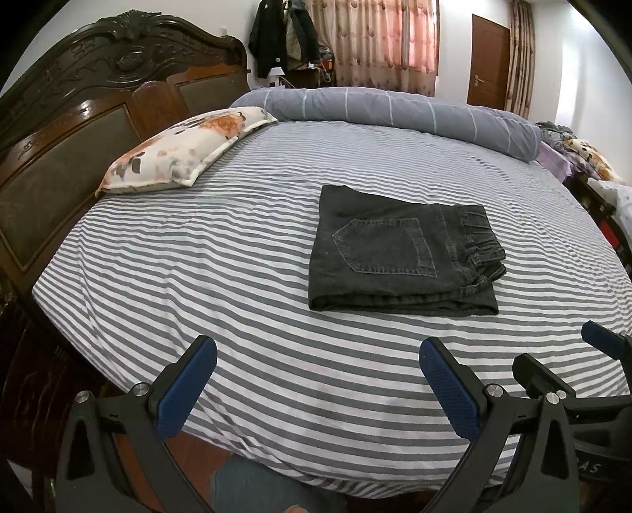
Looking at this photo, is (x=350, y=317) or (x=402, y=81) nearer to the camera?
(x=350, y=317)

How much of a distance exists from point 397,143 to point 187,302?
2.494 feet

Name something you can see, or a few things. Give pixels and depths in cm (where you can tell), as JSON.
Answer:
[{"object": "rolled grey duvet", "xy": [395, 108], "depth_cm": 83.3}, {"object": "wide bed", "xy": [197, 252], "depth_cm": 35.4}, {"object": "carved dark wooden headboard", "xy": [79, 118]}, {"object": "floral pillow", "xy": [185, 150], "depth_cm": 47.9}, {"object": "brown door", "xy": [488, 59]}]

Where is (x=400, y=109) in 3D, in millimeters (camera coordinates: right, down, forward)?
(353, -671, 829)

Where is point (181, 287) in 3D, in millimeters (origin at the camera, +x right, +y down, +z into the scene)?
(-195, 29, 308)

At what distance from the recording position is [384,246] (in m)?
0.333

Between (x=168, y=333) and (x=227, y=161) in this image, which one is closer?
(x=168, y=333)

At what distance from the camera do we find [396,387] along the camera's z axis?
0.221 m

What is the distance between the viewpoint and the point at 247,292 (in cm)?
30.4

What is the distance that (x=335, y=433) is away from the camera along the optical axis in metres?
0.197

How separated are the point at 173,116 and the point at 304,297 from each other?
1.120 metres

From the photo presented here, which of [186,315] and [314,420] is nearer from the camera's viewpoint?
[314,420]

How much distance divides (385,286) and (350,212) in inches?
5.89

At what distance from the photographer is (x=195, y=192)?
0.492m

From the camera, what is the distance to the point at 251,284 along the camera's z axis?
12.30 inches

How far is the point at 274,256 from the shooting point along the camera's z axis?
34.6 cm

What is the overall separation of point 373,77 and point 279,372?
3582 millimetres

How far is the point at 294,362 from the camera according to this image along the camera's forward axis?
0.244m
